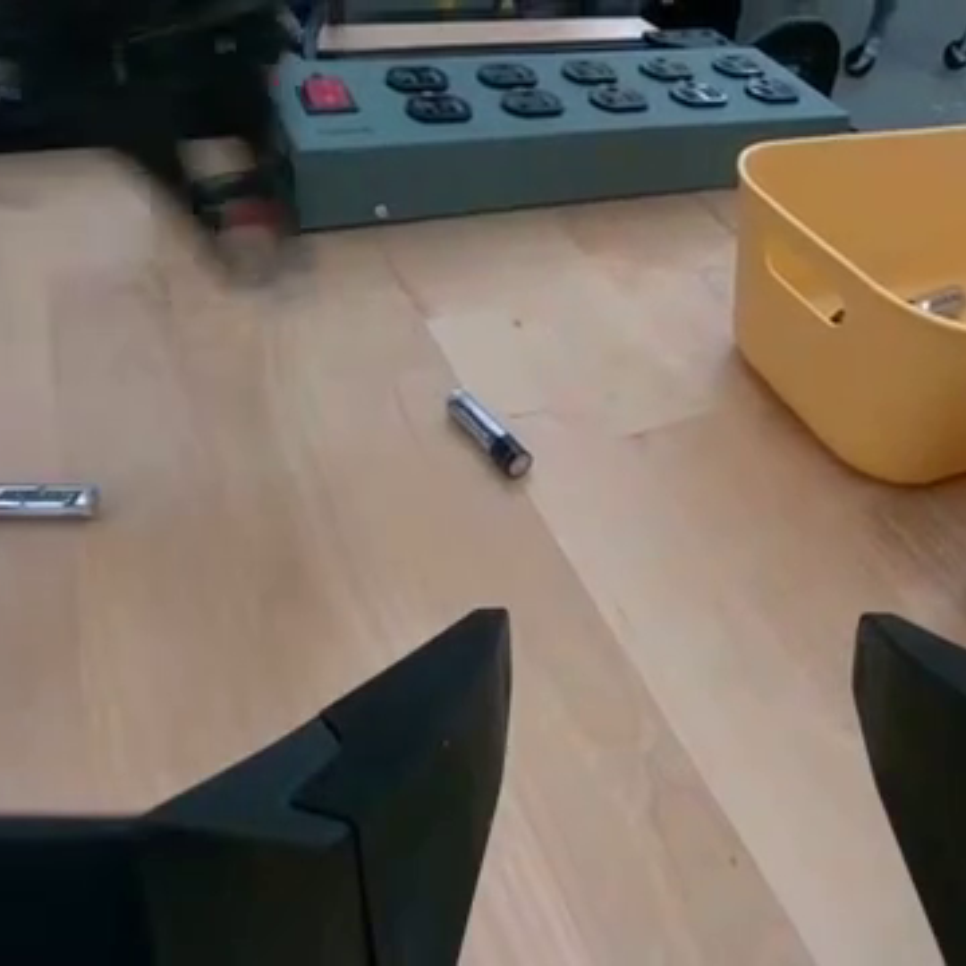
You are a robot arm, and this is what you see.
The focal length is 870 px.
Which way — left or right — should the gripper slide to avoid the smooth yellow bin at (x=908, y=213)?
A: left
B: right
A
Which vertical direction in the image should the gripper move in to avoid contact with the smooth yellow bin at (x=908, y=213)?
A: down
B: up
A
